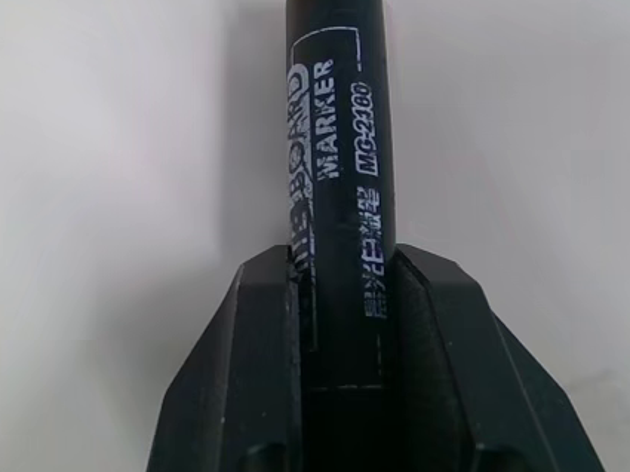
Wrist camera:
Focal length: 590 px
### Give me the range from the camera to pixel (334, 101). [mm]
92 millimetres

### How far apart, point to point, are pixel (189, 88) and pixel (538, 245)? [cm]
7.2 centimetres

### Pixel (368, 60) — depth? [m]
0.095 metres

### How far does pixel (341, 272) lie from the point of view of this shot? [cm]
8.5 centimetres

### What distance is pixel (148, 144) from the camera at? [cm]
11.0 centimetres

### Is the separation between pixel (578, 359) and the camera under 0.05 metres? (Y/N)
N

